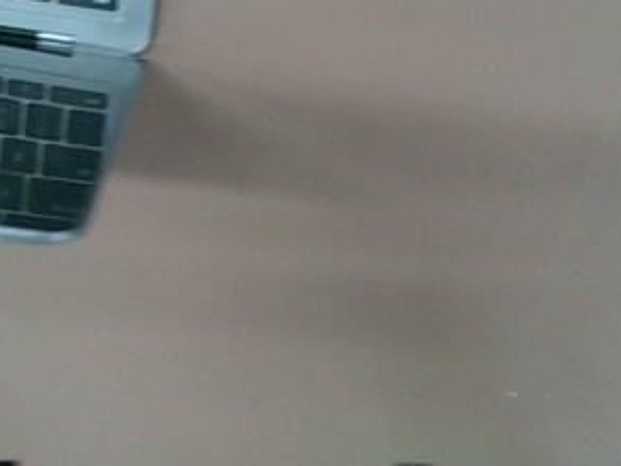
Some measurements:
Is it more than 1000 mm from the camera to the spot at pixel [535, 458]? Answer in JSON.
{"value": false}
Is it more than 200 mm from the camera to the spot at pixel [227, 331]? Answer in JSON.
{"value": true}
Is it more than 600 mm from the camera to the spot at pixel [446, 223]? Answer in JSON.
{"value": false}
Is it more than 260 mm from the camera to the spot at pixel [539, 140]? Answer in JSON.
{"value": true}
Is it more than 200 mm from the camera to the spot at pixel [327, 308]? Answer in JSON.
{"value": true}
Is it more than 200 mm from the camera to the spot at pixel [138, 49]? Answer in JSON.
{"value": true}
